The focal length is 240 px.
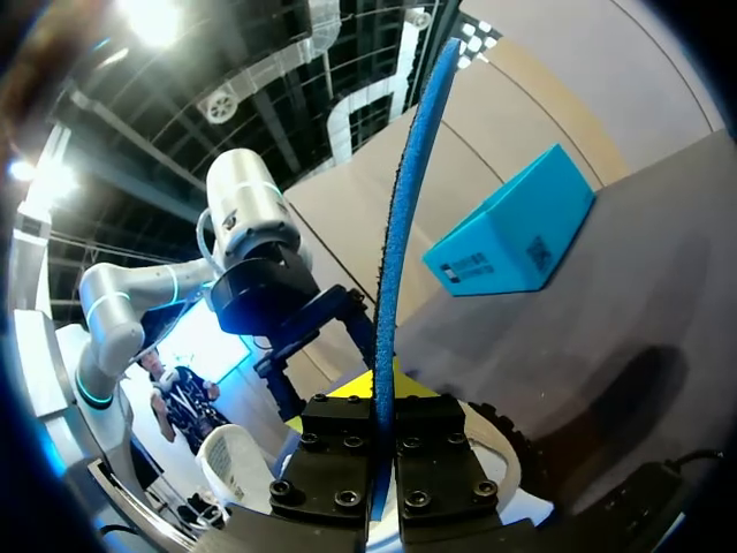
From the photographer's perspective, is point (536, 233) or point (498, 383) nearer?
point (498, 383)

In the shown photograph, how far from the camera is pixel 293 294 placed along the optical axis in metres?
0.184

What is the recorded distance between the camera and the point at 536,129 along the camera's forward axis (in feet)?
4.672

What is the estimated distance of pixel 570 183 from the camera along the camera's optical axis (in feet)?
1.100

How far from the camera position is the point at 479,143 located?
1627mm

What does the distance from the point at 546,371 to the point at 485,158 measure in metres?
1.946

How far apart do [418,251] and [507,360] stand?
1608 millimetres

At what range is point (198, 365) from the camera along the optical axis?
1500 mm

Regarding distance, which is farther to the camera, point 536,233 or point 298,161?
point 298,161

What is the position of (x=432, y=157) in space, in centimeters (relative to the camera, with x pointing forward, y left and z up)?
(174.5, -38.2, 101.8)

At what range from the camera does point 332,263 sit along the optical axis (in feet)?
5.299

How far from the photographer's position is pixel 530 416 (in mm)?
152

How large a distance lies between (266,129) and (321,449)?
585.7 cm

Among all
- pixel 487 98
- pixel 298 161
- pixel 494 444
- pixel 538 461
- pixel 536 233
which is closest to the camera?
pixel 494 444

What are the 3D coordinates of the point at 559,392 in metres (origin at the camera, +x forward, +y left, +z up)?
(0.147, -0.143, -0.090)

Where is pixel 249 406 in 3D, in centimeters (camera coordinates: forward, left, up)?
(160.1, 113.0, -102.1)

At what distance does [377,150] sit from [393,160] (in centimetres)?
16.8

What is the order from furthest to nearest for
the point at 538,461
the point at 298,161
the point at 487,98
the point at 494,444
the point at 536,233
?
the point at 298,161
the point at 487,98
the point at 536,233
the point at 538,461
the point at 494,444

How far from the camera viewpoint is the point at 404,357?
53.2 cm

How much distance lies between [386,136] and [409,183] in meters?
2.064

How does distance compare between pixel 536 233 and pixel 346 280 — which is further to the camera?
pixel 346 280

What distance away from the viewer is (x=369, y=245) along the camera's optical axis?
1704 mm

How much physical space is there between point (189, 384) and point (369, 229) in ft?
5.537
